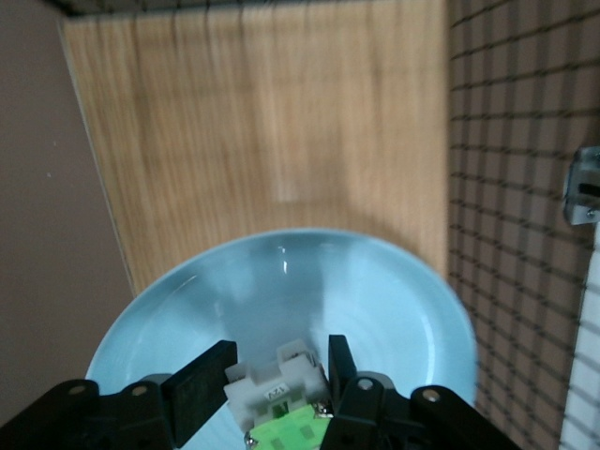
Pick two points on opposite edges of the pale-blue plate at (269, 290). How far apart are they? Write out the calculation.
Actual size ≈ 14.8 cm
Edge pixels: (125, 309), (467, 318)
Apparent size = √((467 - 125)² + (318 - 309)²) = 342 px
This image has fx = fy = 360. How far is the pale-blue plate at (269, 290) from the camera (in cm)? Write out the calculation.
Distance from the camera = focal length · actual size / apparent size = 360 · 14.8 / 342 = 15.6 cm
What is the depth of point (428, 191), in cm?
17.3
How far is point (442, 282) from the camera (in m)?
0.158
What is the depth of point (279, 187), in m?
0.158
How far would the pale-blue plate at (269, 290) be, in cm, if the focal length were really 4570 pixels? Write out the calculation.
Distance from the camera = focal length · actual size / apparent size = 4570 · 14.8 / 342 = 197.8 cm
